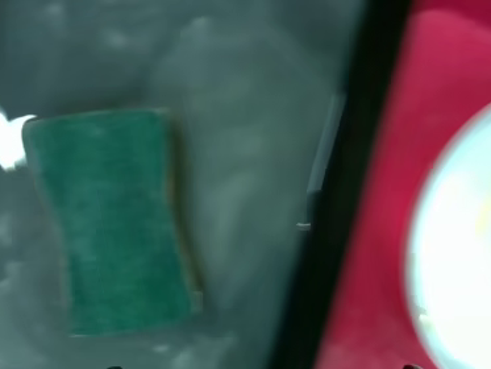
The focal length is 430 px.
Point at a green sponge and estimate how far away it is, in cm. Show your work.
Position in the image: (99, 152)
Edge pixels: (93, 112), (128, 330)
Span in pixels = sqrt((128 - 93)^2 + (330 - 112)^2) = 221 px
Real span: about 8.9 cm
Distance from the camera = focal length * real span / span in pixels = 430 * 8.9 / 221 = 17.3 cm
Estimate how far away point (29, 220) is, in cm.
19.0
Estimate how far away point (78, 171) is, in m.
0.17
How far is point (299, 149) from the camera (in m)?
0.22
